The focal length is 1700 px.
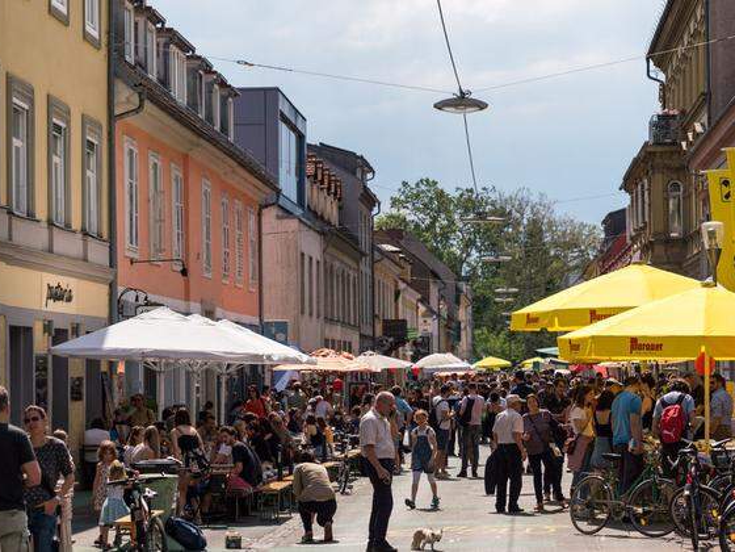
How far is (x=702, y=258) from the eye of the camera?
48.9 meters

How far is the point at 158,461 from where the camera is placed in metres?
18.4

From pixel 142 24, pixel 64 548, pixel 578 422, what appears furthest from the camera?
pixel 142 24

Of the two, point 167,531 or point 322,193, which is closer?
point 167,531

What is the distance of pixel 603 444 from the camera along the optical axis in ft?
71.5

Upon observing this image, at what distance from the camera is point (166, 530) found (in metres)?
17.8

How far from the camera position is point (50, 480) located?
14179mm

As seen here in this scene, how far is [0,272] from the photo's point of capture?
75.1 feet

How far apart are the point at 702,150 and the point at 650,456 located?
2733cm

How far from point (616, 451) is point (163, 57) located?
17585mm

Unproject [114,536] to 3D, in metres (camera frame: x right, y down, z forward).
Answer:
(-2.81, 2.89, 18.87)

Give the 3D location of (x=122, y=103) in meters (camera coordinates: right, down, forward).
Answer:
(-4.30, -3.03, 29.85)

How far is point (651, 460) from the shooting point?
2028cm

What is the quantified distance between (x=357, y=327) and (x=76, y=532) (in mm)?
53014

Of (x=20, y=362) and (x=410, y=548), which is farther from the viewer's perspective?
(x=20, y=362)

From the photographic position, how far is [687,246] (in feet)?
181

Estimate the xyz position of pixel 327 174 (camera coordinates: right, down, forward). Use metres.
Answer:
(-1.57, -4.00, 66.70)

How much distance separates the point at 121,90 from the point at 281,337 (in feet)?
53.4

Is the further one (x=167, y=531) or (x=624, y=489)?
(x=624, y=489)

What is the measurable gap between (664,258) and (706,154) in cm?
1105

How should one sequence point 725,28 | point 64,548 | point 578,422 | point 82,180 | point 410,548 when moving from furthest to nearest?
point 725,28
point 82,180
point 578,422
point 410,548
point 64,548

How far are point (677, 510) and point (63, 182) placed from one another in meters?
12.3

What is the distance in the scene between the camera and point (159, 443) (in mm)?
21045
